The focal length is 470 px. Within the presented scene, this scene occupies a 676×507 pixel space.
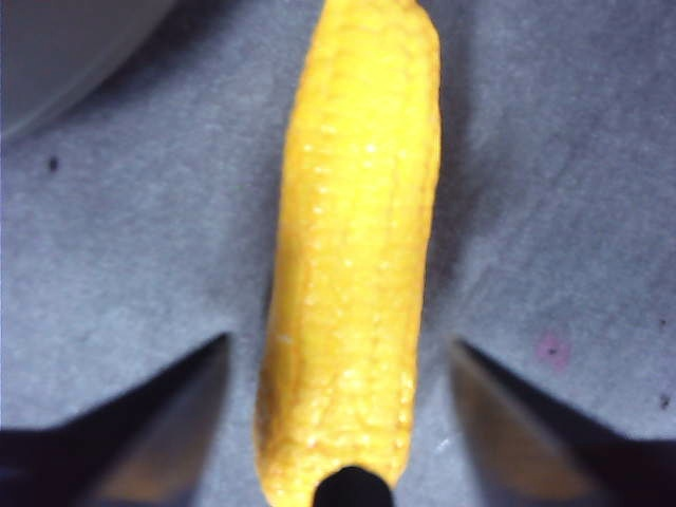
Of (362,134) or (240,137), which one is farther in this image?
(240,137)

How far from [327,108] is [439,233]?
0.055 meters

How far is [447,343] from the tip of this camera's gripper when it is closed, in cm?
3.3

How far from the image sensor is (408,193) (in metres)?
0.107

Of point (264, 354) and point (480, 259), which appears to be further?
point (480, 259)

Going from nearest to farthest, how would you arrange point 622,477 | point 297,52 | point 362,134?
point 622,477 < point 362,134 < point 297,52

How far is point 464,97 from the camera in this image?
0.441ft

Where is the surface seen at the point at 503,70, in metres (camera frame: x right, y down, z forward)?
(0.044, -0.051, 0.133)

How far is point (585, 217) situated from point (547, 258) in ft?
0.051

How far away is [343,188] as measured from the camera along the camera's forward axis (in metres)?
0.104

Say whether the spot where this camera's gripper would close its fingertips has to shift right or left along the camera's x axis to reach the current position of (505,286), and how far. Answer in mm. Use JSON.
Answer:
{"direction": "right", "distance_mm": 47}

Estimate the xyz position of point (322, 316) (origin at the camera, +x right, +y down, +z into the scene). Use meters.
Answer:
(-0.005, 0.014, 0.103)

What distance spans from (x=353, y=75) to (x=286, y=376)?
0.222ft

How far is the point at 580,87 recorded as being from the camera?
0.133 m

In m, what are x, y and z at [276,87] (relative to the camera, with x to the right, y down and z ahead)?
(-0.020, -0.047, 0.137)

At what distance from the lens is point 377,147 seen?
10.4 cm

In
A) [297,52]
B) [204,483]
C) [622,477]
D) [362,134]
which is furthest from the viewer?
[204,483]

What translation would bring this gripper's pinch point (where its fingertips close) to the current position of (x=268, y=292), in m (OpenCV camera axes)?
(-0.024, -0.014, 0.012)

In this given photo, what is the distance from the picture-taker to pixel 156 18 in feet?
0.357

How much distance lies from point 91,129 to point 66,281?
47mm

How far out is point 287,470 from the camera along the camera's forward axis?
10.5cm

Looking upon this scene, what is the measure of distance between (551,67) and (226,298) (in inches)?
4.53

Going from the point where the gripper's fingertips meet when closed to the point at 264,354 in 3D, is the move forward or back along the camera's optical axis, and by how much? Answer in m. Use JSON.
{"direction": "back", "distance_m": 0.020}

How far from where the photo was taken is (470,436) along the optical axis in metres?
0.115

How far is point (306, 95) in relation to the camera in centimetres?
10.9

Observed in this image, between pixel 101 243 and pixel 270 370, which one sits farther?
pixel 101 243
